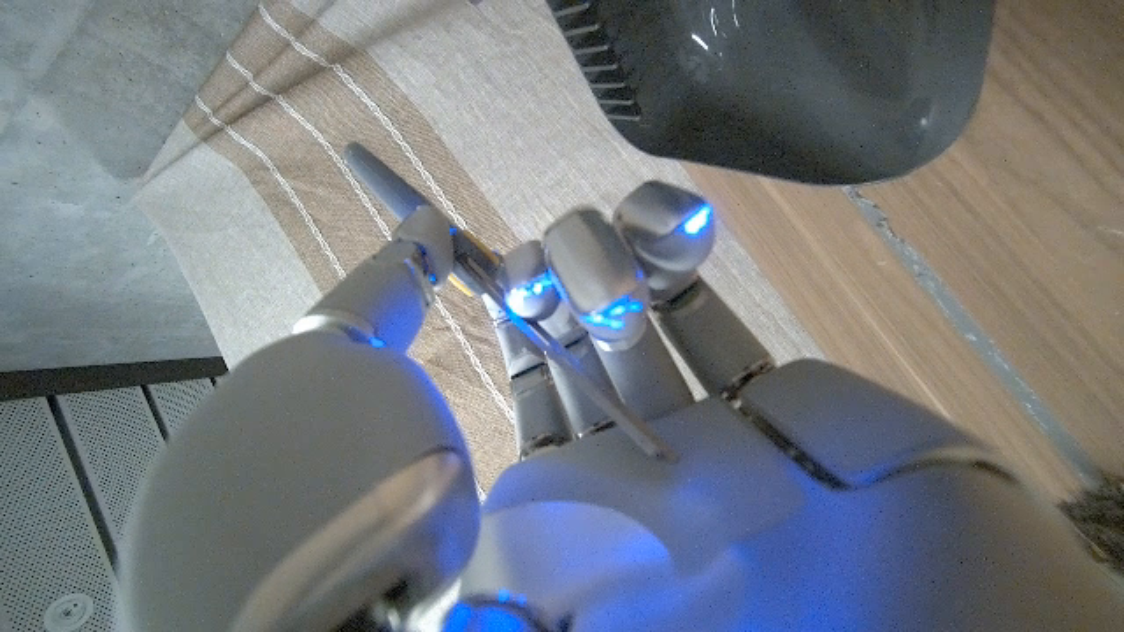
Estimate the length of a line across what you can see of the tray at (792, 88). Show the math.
Real size ≈ 20.5 cm
Edge pixels: (592, 93), (979, 93)
Size in the image = 979 - 592 = 387 px
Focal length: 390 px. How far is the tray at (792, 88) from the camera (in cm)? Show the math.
Distance = focal length · real size / size in the image = 390 · 20.5 / 387 = 20.7 cm
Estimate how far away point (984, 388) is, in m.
0.25
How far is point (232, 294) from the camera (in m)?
0.73
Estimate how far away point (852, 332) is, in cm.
37.1
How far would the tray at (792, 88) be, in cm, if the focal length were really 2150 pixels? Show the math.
Distance = focal length · real size / size in the image = 2150 · 20.5 / 387 = 113.9 cm
